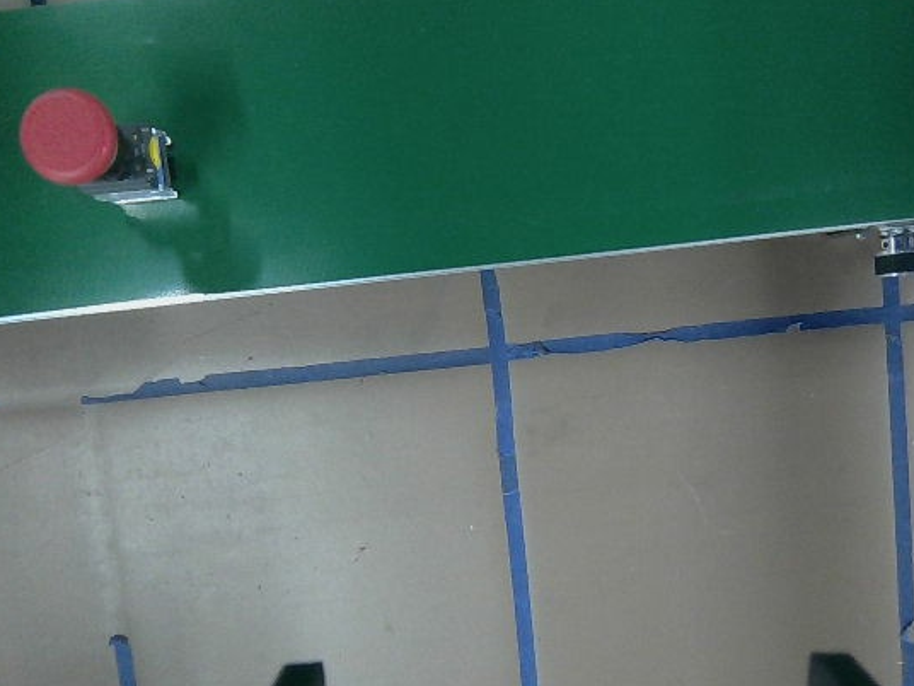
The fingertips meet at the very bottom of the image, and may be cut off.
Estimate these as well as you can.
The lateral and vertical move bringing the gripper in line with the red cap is 0.194 m left and 0.145 m up.
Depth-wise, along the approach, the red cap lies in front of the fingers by 0.187 m.
